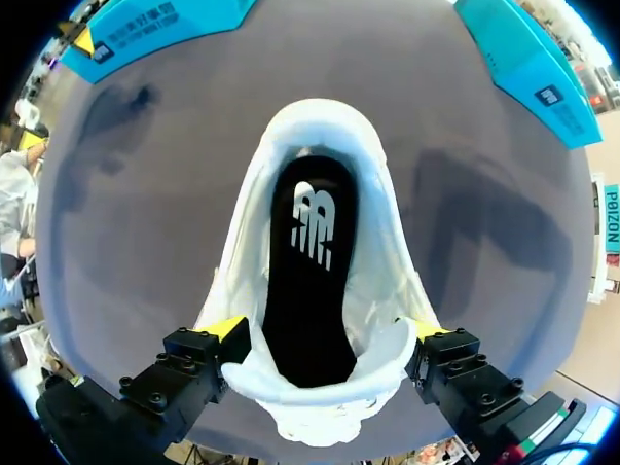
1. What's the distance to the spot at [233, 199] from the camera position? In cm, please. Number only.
19.1
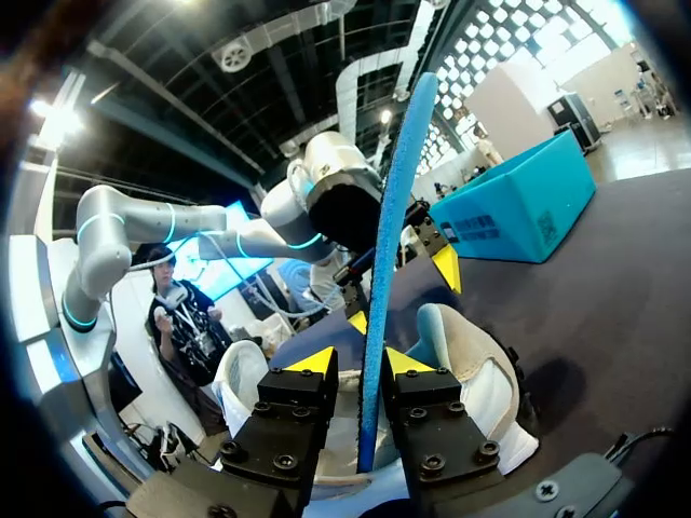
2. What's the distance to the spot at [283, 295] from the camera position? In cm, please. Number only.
416.3
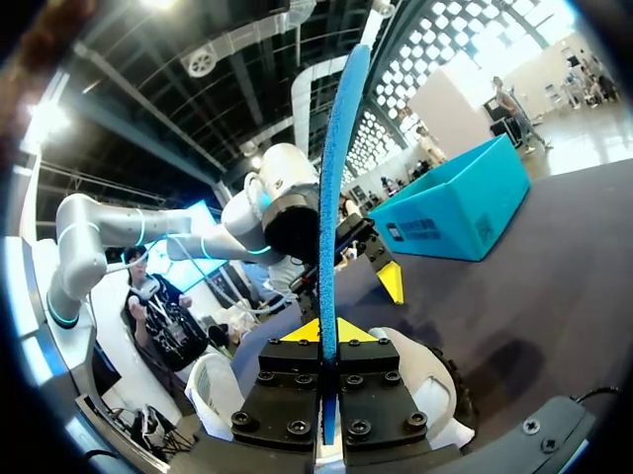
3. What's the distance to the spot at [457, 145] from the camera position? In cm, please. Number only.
423.8
